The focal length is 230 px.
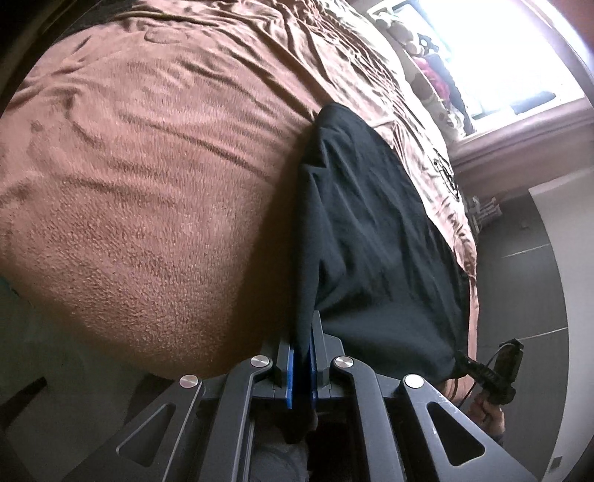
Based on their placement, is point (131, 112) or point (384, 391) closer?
point (384, 391)

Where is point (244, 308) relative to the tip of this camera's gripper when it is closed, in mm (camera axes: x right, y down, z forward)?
(-34, -2, 11)

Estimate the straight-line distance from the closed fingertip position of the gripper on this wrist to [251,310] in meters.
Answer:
0.03

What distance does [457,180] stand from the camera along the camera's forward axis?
142.6cm

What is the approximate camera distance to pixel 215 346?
12.3 centimetres

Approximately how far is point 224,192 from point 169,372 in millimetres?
123

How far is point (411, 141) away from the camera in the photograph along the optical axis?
50.9 centimetres

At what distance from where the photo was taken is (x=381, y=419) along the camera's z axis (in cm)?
4.9

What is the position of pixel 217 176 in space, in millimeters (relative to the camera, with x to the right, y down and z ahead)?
(-57, -57, 148)

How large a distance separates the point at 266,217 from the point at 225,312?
77 millimetres

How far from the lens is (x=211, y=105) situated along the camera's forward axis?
151 millimetres

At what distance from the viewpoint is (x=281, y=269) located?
0.17 meters

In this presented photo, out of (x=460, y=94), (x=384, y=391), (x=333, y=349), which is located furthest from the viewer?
(x=460, y=94)

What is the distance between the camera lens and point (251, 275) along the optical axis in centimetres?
15.1

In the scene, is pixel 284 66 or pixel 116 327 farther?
pixel 284 66

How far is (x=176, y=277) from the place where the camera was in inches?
4.63

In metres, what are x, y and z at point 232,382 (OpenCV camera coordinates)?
(-0.022, 0.042, 0.066)

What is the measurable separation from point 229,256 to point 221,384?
8.9 centimetres

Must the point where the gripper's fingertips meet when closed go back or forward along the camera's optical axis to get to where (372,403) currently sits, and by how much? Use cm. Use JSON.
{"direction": "back", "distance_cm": 7.5}

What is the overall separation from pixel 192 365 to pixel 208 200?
0.344 ft

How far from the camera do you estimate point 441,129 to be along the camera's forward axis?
123.0 cm

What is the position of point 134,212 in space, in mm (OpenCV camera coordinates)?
(-95, -26, 107)

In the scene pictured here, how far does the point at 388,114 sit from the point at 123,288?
0.60m

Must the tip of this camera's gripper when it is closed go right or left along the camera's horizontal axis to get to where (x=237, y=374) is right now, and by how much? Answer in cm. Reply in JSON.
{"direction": "left", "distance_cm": 2.1}

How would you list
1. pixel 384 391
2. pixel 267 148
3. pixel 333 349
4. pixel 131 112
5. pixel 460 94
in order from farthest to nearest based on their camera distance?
pixel 460 94 → pixel 267 148 → pixel 131 112 → pixel 333 349 → pixel 384 391

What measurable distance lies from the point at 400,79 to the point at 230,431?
1.15 m

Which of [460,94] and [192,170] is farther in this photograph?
[460,94]
